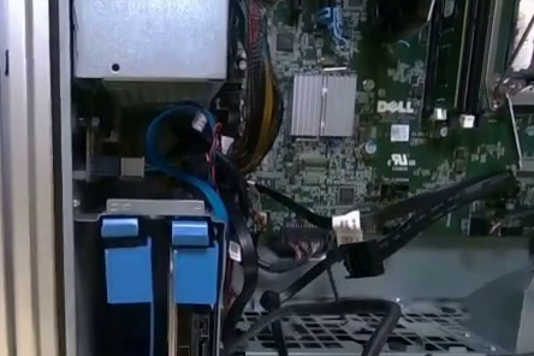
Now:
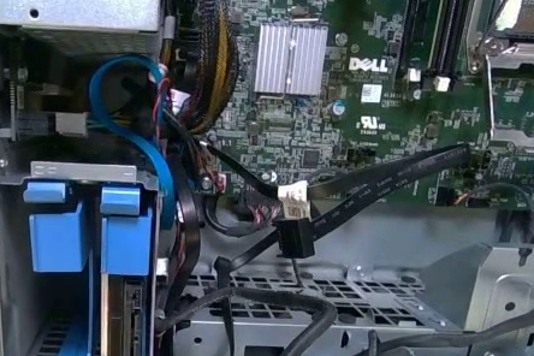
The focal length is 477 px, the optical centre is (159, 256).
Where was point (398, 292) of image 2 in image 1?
[442, 322]
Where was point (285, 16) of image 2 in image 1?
[315, 66]
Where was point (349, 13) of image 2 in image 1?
[374, 62]
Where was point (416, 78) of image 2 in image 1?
[443, 117]
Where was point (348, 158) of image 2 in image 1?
[382, 193]
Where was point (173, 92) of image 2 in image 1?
[221, 136]
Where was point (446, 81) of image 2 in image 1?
[471, 118]
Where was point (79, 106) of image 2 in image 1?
[137, 151]
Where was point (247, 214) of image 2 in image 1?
[287, 251]
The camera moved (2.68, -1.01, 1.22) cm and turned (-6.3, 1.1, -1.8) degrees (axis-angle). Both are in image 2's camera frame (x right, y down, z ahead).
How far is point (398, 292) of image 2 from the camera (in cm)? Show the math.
Match in image 1: (442, 322)
Lens distortion: small
With the camera's turn undone = (442, 322) rotated by (6.3, -1.1, 1.8) degrees = (426, 277)
Shift in x = 426 - 398 = 28 px
Pixels from centre = 426 - 159 = 267 px
Depth = (focal length * move right - pixels from centre * move ahead) / shift = (477 * 2.68 - 267 * 1.22) / 28 = (1278.36 - 325.74) / 28 = 952.62 / 28 = 34.0 cm
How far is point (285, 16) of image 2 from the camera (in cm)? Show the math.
Match in image 1: (315, 66)
Lens distortion: small
With the camera's turn undone = (315, 66) rotated by (6.3, -1.1, 1.8) degrees = (320, 9)
Shift in x = 320 - 285 = 35 px
Pixels from centre = 320 - 159 = 161 px
Depth = (focal length * move right - pixels from centre * move ahead) / shift = (477 * 2.68 - 161 * 1.22) / 35 = (1278.36 - 196.42) / 35 = 1081.94 / 35 = 30.9 cm
